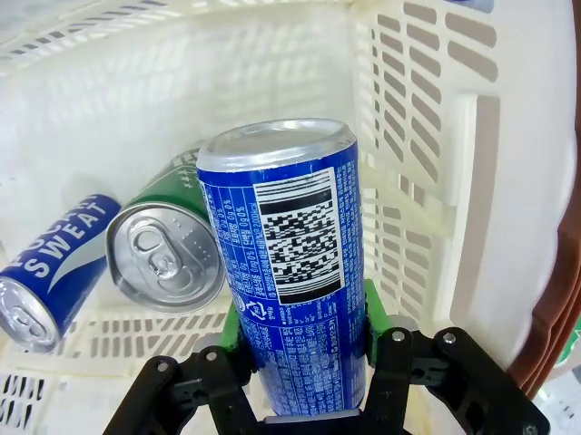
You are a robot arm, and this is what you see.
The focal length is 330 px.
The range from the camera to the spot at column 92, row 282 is 19 centimetres.
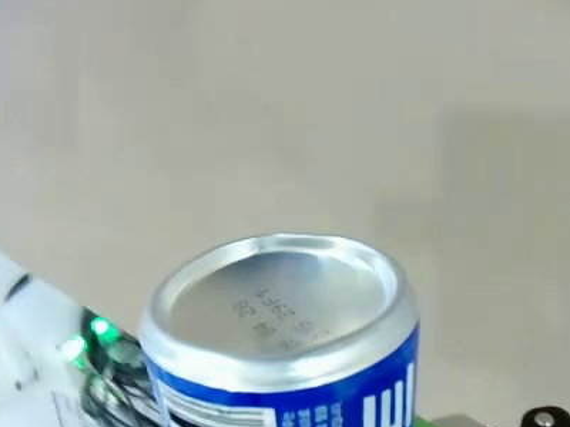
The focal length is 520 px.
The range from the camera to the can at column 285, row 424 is 8 centimetres.
